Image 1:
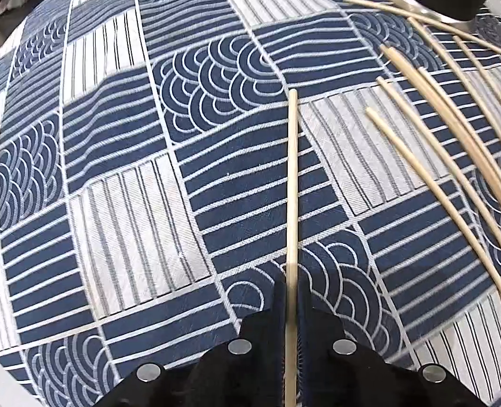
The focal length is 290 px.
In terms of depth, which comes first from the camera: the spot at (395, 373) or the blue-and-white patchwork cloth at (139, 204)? The spot at (395, 373).
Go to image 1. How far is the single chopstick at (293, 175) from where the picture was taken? Around 0.148 m.
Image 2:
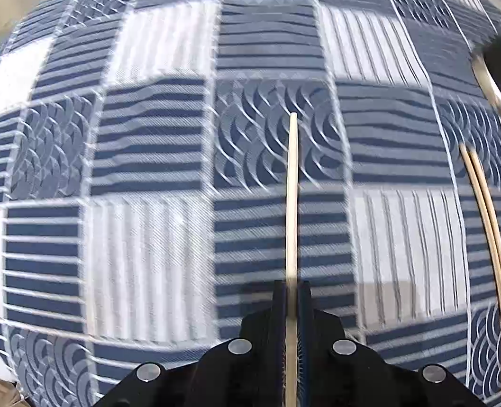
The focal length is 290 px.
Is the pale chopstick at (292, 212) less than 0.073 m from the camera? No.
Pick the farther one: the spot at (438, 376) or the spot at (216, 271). The spot at (216, 271).
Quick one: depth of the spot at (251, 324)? Around 0.090 m.
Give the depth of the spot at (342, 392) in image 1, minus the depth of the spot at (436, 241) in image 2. -0.066 m.
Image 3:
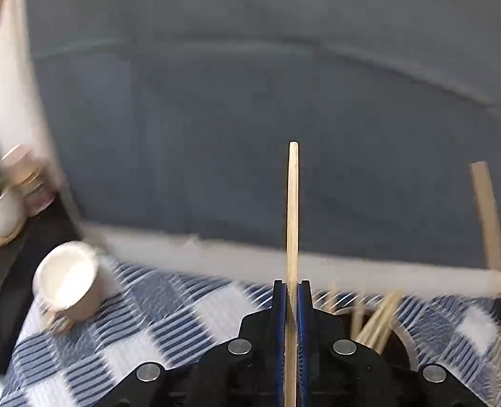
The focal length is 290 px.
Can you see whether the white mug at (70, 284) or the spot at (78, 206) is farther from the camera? The spot at (78, 206).
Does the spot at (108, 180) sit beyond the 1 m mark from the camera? No.
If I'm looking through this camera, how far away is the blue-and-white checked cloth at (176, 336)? Around 0.348 m.
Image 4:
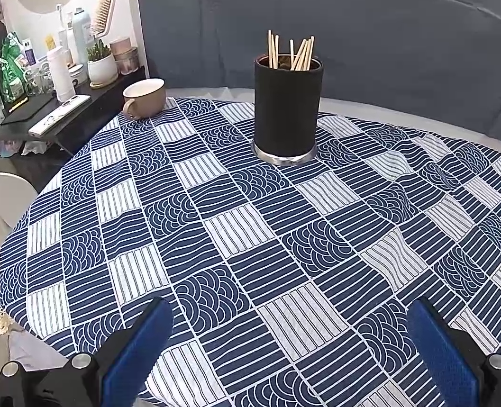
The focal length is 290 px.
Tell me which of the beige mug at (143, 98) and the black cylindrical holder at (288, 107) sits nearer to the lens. The black cylindrical holder.
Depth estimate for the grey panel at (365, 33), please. Around 0.511 m.
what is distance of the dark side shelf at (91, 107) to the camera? Around 0.584 m.
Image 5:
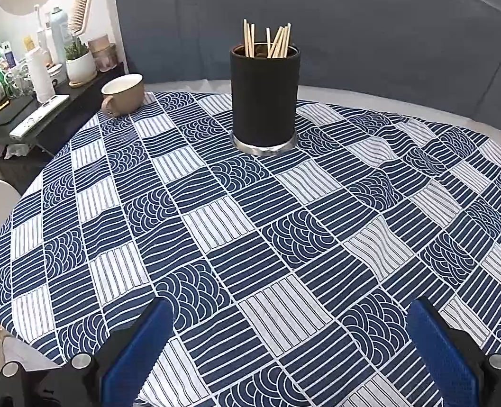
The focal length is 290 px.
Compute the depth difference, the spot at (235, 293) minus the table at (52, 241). Around -0.060 m.
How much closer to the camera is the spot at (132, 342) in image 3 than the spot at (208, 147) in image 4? 0.197 m.
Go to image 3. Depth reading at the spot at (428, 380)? Around 0.053 m.
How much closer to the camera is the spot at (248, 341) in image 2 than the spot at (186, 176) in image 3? 0.299 m.
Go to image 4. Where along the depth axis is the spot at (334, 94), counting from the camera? Around 0.640 m.
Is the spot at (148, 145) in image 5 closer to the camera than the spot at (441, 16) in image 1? No.
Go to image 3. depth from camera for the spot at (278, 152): Around 0.336 m.
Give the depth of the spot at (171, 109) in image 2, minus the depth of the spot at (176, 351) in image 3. -0.191 m.
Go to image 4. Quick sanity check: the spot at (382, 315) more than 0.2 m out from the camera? Yes.
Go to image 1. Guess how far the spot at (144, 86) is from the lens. Around 0.170 m.
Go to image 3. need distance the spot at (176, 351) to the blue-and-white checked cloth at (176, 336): Around 0.020 m.
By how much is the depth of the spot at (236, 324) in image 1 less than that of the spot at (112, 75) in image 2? 0.021 m.
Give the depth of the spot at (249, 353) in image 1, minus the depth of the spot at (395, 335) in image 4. -0.195 m.
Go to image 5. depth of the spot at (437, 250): Around 0.328 m.
